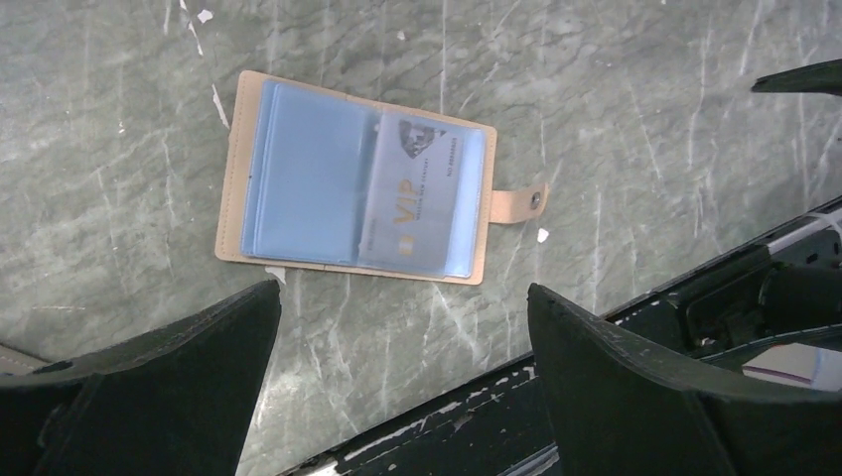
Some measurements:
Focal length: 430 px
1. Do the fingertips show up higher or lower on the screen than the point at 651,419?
Higher.
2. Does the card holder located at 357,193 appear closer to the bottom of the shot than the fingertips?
No.
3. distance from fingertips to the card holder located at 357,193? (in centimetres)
Around 11.7 cm.
